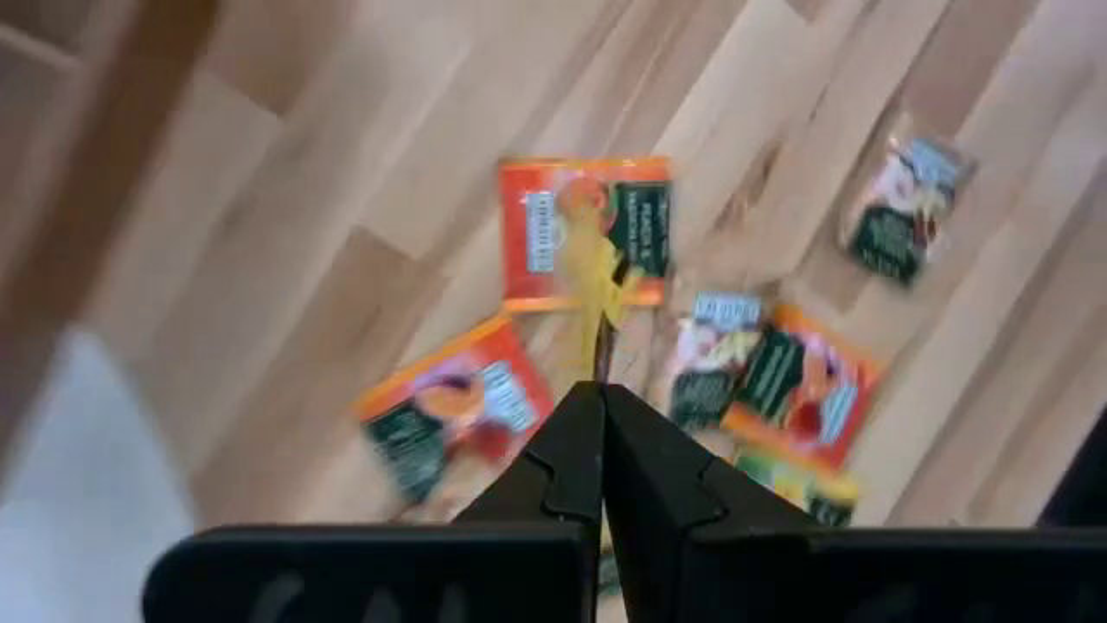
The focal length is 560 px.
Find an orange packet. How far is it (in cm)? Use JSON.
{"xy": [805, 390], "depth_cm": 27.6}
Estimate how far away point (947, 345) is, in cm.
29.8
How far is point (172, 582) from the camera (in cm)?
3.5
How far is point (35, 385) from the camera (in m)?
0.205
